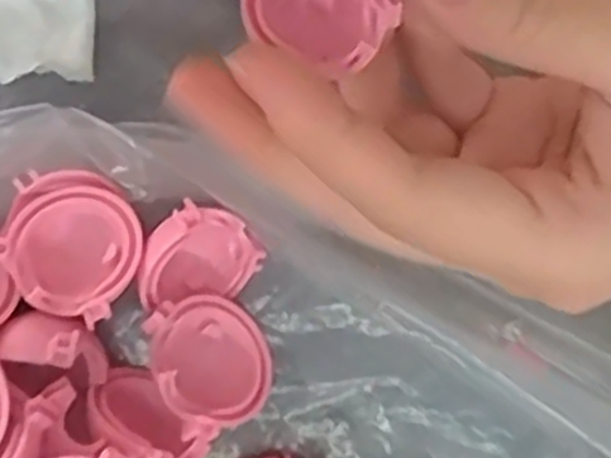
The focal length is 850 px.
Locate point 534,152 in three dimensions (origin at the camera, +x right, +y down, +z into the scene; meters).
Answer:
(0.052, -0.018, 0.193)

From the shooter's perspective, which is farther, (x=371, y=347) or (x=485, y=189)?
(x=371, y=347)

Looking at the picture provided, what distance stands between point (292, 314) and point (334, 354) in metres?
0.014

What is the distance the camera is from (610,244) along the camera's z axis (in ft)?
0.534

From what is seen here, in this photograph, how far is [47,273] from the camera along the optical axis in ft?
0.643

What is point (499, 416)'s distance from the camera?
8.45 inches

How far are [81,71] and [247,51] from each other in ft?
0.273

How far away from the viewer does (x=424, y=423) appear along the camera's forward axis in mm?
211

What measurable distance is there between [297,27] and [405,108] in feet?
0.107

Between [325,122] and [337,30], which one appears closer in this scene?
[325,122]

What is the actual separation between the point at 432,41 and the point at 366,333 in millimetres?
74

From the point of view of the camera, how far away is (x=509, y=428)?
0.214m

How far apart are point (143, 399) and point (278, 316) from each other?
3.7 centimetres

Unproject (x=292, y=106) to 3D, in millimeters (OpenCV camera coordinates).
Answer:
(-2, -22, 149)

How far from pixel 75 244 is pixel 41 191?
1.5 cm

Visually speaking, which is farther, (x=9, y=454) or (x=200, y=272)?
(x=200, y=272)

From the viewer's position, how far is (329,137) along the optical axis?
150 mm

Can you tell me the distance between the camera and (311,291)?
0.216 metres

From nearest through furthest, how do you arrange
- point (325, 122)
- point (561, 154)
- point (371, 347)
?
point (325, 122)
point (561, 154)
point (371, 347)

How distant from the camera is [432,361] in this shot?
0.215 metres

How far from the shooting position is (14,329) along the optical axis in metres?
0.187

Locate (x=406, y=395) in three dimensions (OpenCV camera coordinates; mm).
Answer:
(25, 40, 212)

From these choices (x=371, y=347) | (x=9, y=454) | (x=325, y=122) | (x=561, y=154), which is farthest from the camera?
(x=371, y=347)
